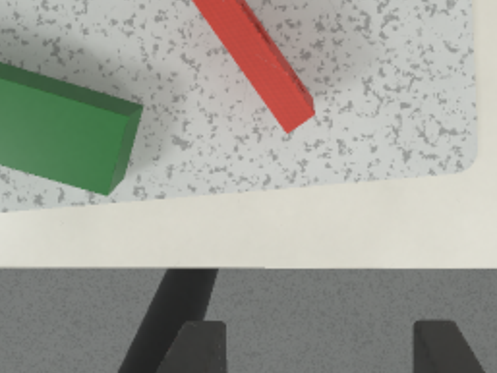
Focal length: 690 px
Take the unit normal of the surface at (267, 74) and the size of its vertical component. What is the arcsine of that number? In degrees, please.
90 degrees
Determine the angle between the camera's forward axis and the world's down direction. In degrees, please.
16 degrees
